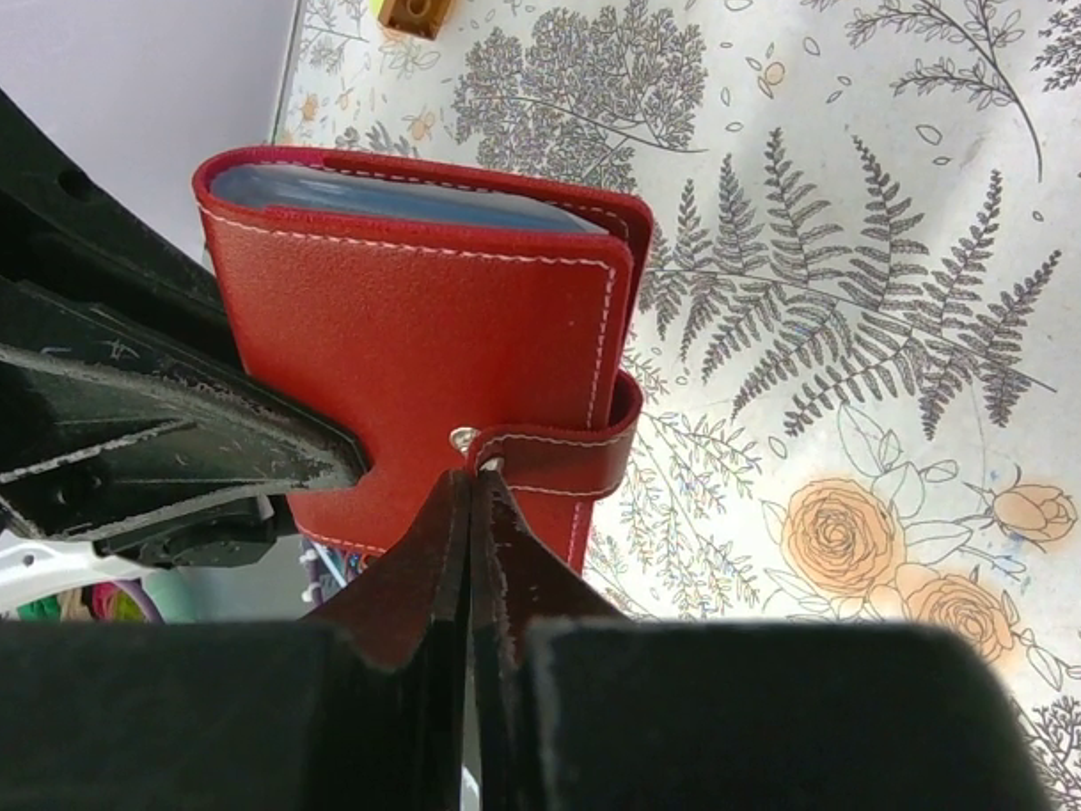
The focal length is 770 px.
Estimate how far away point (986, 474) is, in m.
0.22
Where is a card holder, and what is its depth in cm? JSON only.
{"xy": [433, 327], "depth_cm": 13.2}
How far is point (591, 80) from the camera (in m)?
0.33
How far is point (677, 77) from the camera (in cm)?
29.4
